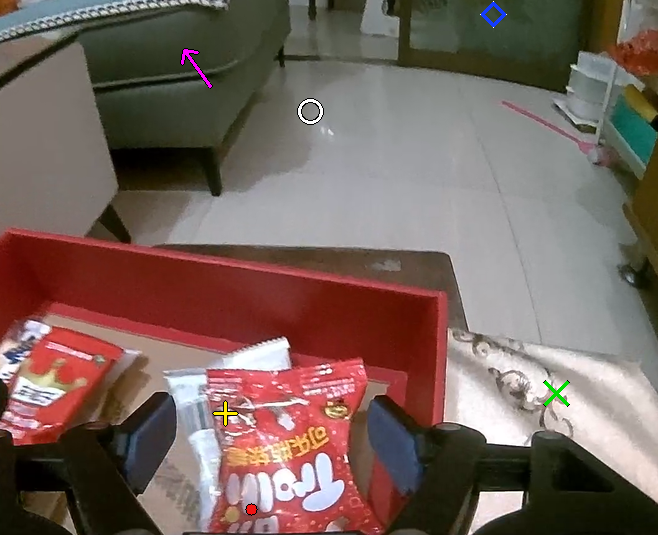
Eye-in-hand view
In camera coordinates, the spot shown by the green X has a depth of 27.0 cm.
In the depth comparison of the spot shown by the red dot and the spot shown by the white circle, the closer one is the spot shown by the red dot.
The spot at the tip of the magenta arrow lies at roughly 66.2 cm from the camera.
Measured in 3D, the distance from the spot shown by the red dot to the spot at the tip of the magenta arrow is 69.5 cm.
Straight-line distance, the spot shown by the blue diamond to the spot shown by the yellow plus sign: 173.0 cm.
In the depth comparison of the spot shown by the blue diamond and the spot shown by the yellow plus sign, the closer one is the spot shown by the yellow plus sign.
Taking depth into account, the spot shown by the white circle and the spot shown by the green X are 110.7 cm apart.
